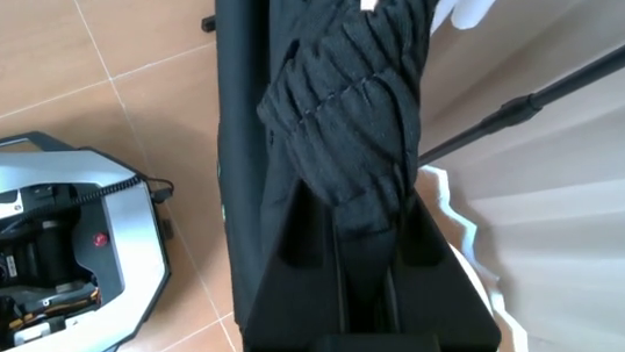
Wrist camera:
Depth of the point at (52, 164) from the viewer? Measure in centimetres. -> 86.9 cm
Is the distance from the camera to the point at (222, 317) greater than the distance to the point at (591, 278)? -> Yep
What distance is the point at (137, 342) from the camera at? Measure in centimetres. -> 104.0 cm
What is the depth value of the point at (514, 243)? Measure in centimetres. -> 102.9 cm
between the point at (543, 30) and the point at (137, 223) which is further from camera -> The point at (137, 223)
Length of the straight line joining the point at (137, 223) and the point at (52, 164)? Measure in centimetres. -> 23.7 cm
